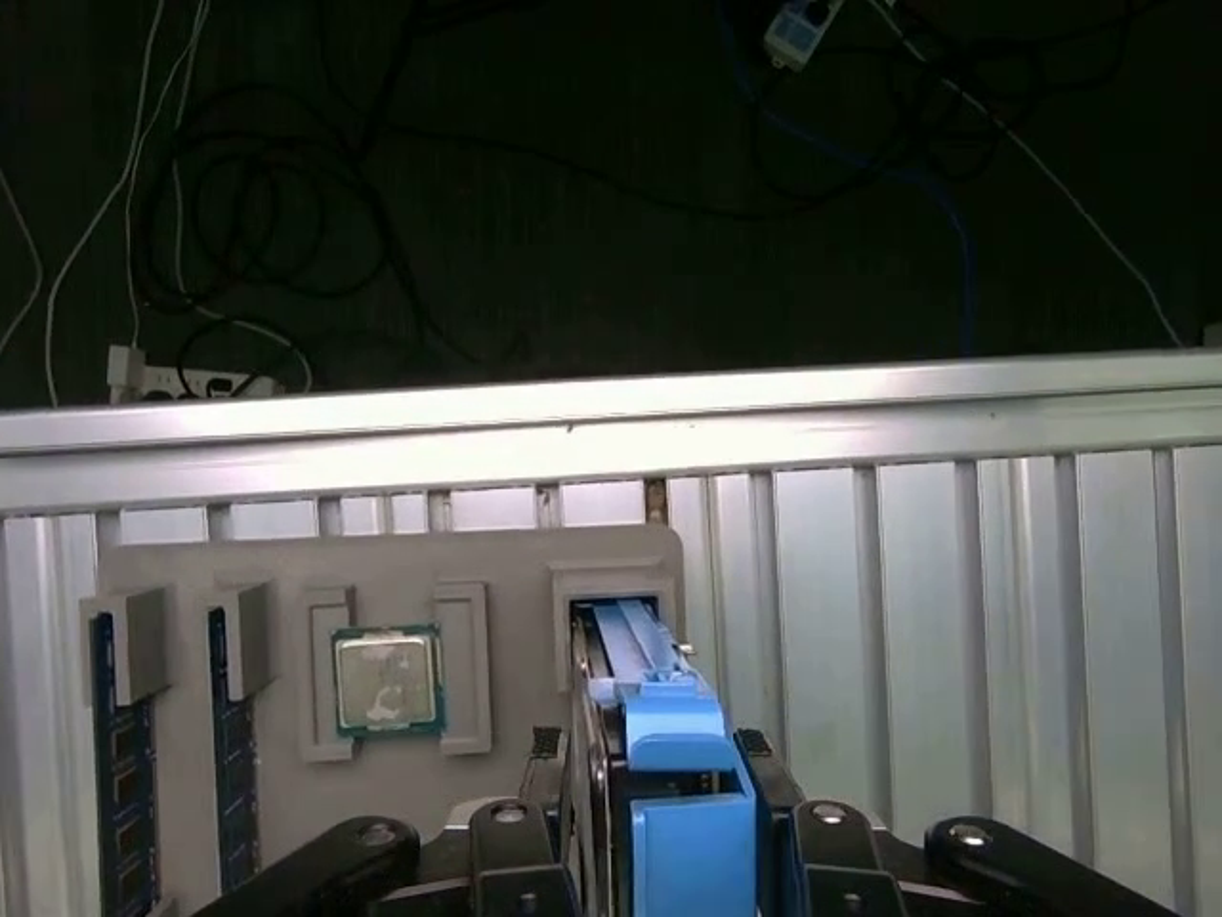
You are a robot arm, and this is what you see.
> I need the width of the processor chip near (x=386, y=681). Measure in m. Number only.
0.035
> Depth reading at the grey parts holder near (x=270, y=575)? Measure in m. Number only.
0.264
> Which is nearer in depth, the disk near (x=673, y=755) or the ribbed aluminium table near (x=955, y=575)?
disk
